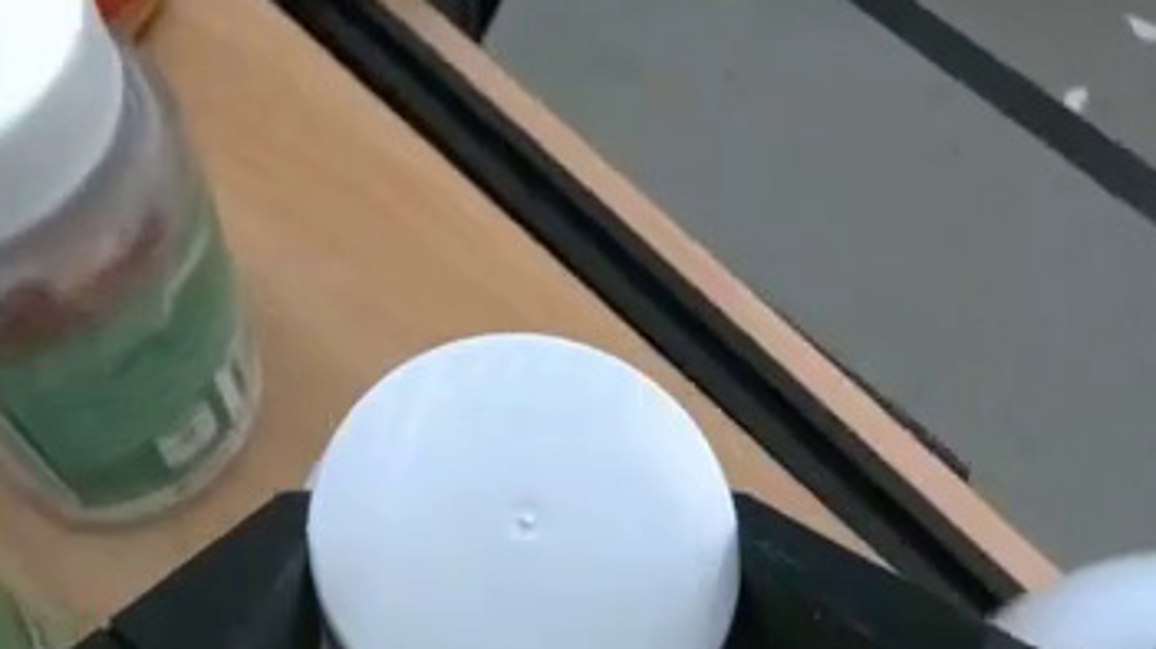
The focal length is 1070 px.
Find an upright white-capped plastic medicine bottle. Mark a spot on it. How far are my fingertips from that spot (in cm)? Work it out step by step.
Where the fingertips would meet: pixel (526, 531), depth ≈ 10.9 cm
Upright white-capped plastic medicine bottle: pixel (525, 571), depth ≈ 8.9 cm
Forward = object depth − fingertip depth = 8.9 − 10.9 = -2.0 cm
Right of the fingertips ≈ -0.2 cm
Down from the fingertips ≈ 0.0 cm
Total distance = √(forward² + right² + down²) = √((-2.0)² + (-0.2)² + 0.0²) = 2.0 cm
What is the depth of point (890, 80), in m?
1.397
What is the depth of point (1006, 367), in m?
1.208
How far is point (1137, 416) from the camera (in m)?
1.179
